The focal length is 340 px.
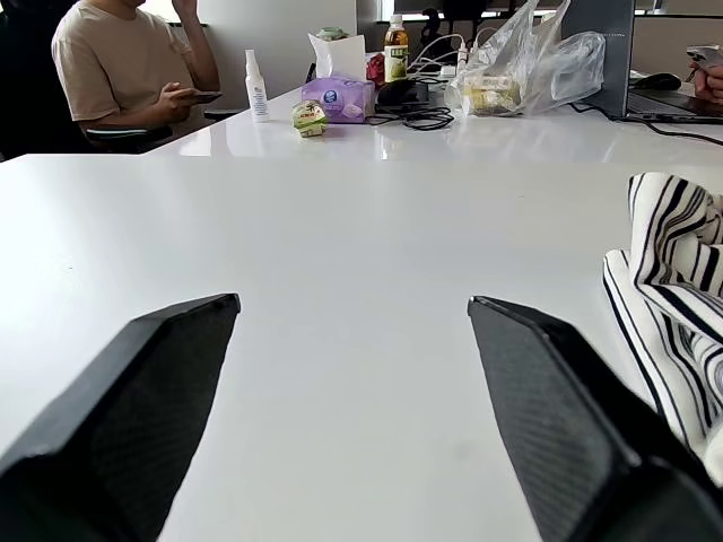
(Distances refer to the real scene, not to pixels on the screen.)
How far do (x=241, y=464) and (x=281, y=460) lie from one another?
0.052ft

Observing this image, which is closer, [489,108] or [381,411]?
[381,411]

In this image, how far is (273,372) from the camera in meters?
0.172

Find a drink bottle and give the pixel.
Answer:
[395,32]

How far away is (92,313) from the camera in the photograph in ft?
0.708

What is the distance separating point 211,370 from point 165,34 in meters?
1.333

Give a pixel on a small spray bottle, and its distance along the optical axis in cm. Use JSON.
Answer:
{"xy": [257, 85], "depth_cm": 63.6}

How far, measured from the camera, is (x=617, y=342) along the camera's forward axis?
176mm

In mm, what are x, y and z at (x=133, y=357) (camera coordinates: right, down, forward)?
(-40, 12, 60)

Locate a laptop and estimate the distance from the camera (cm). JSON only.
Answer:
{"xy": [611, 61], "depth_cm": 58.8}

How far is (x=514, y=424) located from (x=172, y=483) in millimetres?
71

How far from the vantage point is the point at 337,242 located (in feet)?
0.910

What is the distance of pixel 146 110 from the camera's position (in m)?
0.964

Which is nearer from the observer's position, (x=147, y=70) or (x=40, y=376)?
(x=40, y=376)

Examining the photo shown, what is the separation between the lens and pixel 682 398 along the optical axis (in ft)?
0.478

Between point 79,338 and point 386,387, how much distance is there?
18.1 centimetres

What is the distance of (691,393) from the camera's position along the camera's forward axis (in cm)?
14.6

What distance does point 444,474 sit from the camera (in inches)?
5.07

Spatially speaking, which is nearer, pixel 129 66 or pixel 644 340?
pixel 644 340

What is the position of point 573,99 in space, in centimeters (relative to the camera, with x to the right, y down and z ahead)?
(39.4, -35.6, 64.3)
